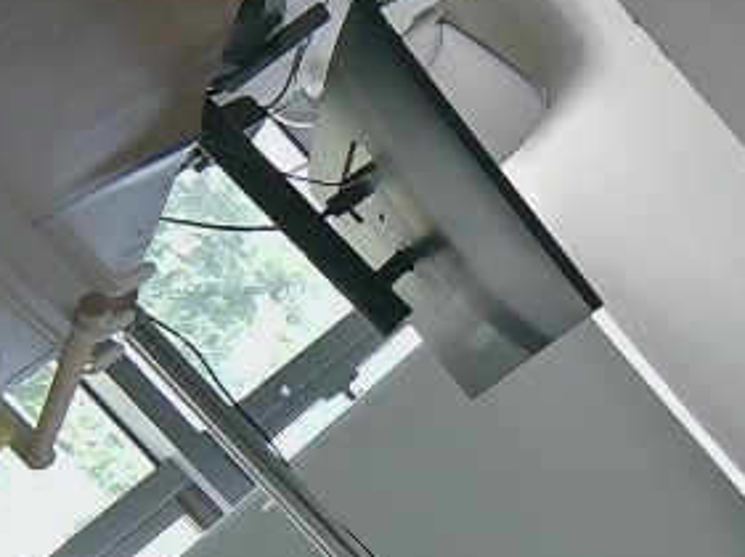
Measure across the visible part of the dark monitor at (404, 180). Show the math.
Actual size: about 31.7 cm
Opposite edges: (326, 78), (536, 354)
Size in the image = sqrt((536 - 326)^2 + (354 - 78)^2) = 347 px
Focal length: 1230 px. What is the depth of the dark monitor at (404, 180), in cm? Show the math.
Distance from the camera = focal length * actual size / size in the image = 1230 * 31.7 / 347 = 112.4 cm
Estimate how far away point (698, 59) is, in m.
2.31
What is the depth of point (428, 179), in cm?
108.2
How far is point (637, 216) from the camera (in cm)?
262.4
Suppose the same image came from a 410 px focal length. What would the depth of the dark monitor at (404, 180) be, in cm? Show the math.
Distance from the camera = focal length * actual size / size in the image = 410 * 31.7 / 347 = 37.5 cm
